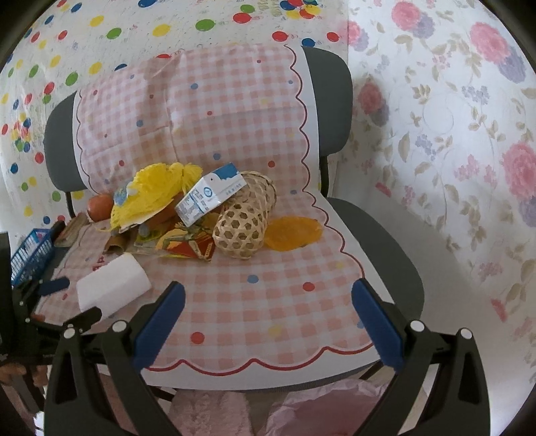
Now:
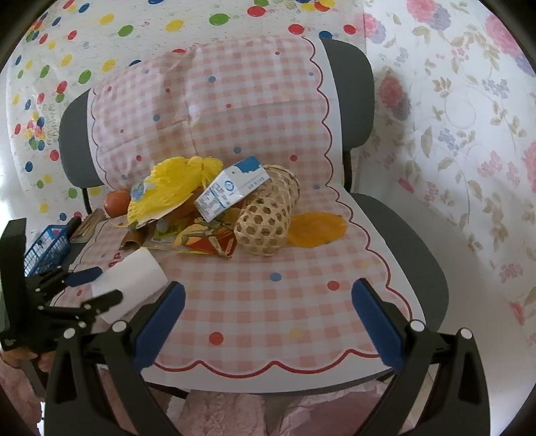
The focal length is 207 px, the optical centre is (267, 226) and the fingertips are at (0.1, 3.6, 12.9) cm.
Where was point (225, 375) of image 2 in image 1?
[207, 373]
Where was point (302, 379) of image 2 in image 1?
[280, 375]
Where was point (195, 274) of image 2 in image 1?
[176, 277]
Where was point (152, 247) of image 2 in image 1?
[135, 252]
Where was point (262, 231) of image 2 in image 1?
[239, 235]
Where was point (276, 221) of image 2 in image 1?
[253, 225]
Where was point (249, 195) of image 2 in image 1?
[227, 201]
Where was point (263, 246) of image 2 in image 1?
[240, 250]
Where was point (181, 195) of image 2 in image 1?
[163, 200]
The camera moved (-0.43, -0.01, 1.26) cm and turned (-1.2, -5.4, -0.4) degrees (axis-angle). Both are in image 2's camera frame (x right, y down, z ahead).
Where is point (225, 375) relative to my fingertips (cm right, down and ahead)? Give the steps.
Match in image 1: (207, 373)
Lens distortion: too large to triangulate
Estimated depth ~ 16.5 cm
Right of the camera ~ -4.2 cm
Down from the camera ~ 14.8 cm
Offset = (right, down, depth) - fingertips = (-4.2, 14.8, 16.5) - (0.1, 3.6, 12.9) = (-4.3, 11.2, 3.6) cm
Between the fingers? no
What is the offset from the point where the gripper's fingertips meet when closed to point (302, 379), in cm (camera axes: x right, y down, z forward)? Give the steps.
Match in image 1: (280, 375)
Lens distortion: too large to triangulate
Estimated depth ~ 15.9 cm
Right of the camera ~ 3.4 cm
Down from the camera ~ 14.9 cm
Offset = (right, down, depth) - fingertips = (3.4, 14.9, 15.9) - (0.1, 3.6, 12.9) = (3.3, 11.3, 3.0) cm
Between the fingers? no
